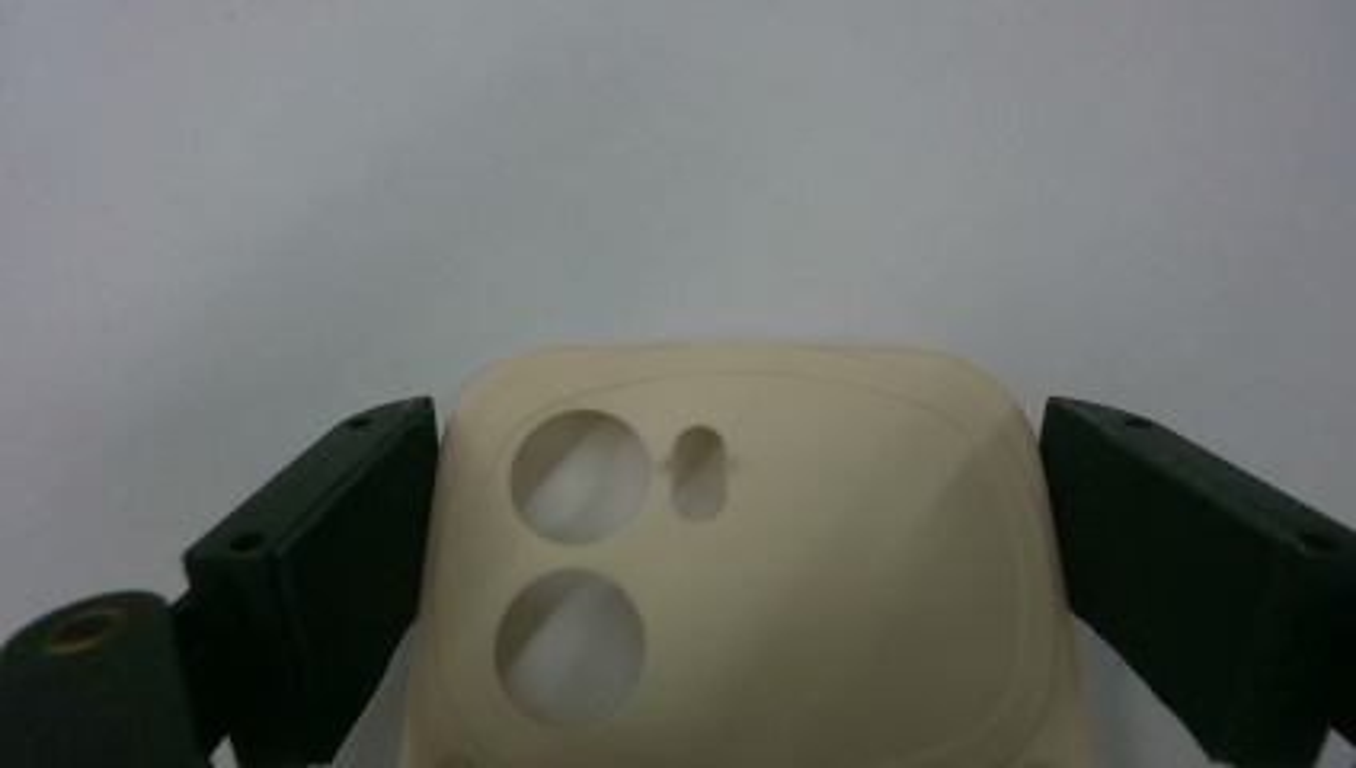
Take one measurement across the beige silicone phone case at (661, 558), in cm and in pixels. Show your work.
Real size ≈ 7.5 cm
Endpoints: (430, 558), (1056, 558)
Apparent size = 1056 - 430 = 626 px
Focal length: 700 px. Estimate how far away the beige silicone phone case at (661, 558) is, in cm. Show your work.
Distance = focal length · real size / apparent size = 700 · 7.5 / 626 = 8.4 cm
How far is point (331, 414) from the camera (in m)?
0.11
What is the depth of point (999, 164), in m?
0.13
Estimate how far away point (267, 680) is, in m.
0.06
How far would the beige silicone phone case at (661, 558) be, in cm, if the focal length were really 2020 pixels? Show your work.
Distance = focal length · real size / apparent size = 2020 · 7.5 / 626 = 24.2 cm
